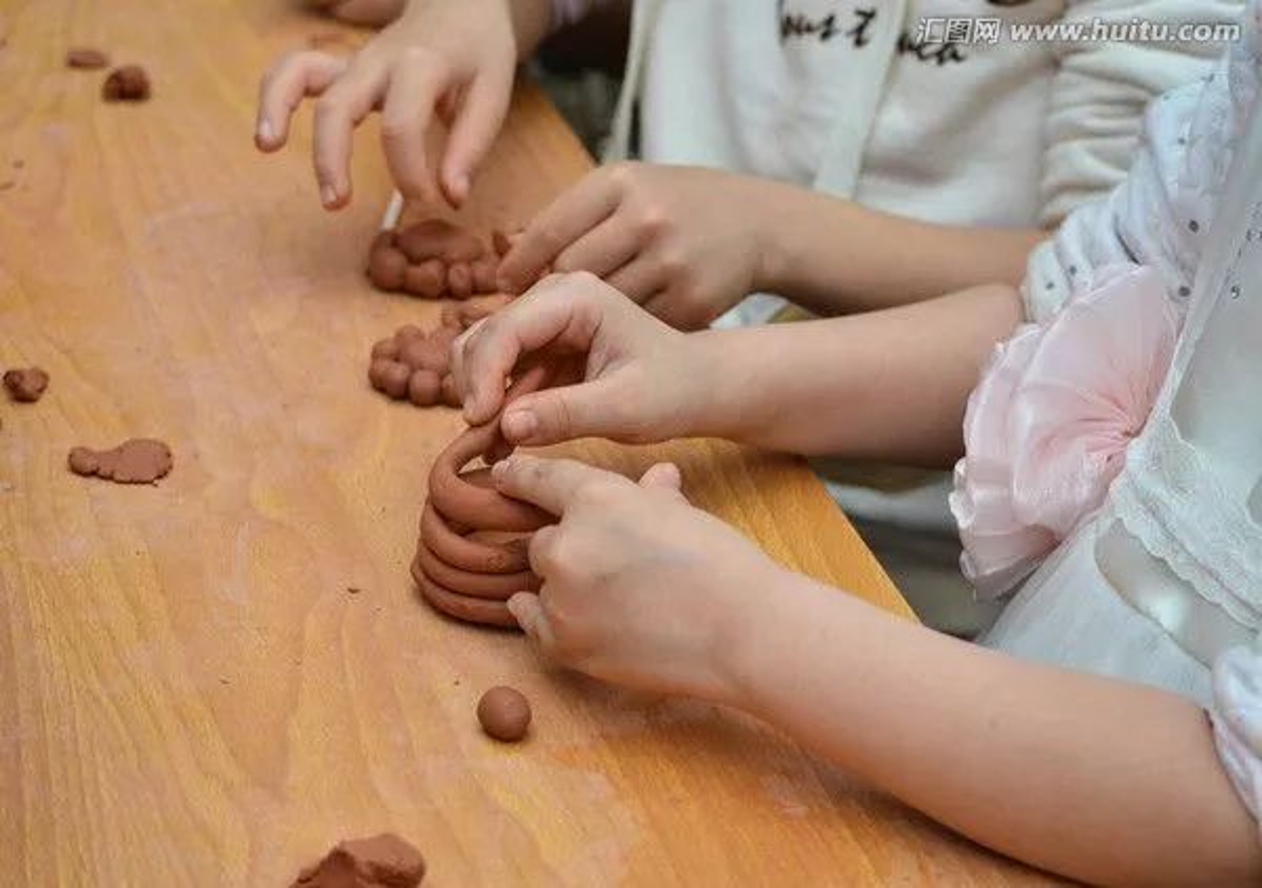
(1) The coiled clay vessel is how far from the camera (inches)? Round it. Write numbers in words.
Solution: forty inches
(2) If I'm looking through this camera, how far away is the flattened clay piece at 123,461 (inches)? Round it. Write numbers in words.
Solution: forty-one inches
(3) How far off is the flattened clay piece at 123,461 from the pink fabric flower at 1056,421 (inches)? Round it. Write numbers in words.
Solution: fourteen inches
